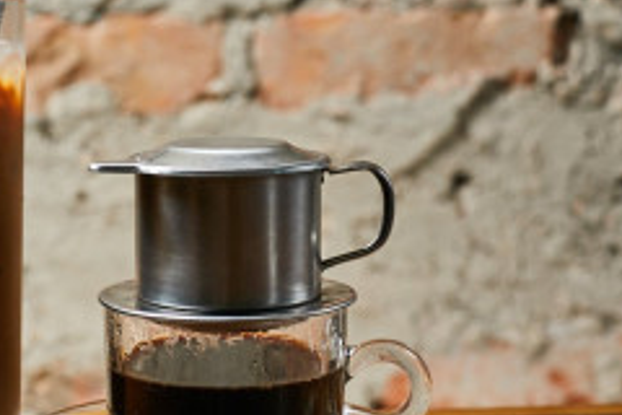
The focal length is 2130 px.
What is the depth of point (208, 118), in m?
1.14
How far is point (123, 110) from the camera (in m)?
1.14
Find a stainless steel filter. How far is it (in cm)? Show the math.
Location: (234, 221)
Opposite edges: (136, 224), (390, 221)
Span in the image = √((390 − 136)² + (224 − 221)²) = 254 px
Actual span ≈ 9.1 cm
Distance from the camera = focal length × actual span ÷ span in the image = 2130 × 9.1 ÷ 254 = 76.3 cm
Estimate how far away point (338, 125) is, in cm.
114.2
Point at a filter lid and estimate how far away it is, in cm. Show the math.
Location: (218, 159)
Opposite edges: (92, 164), (327, 156)
Span in the image = √((327 − 92)² + (164 − 156)²) = 235 px
Actual span ≈ 8.4 cm
Distance from the camera = focal length × actual span ÷ span in the image = 2130 × 8.4 ÷ 235 = 76.1 cm
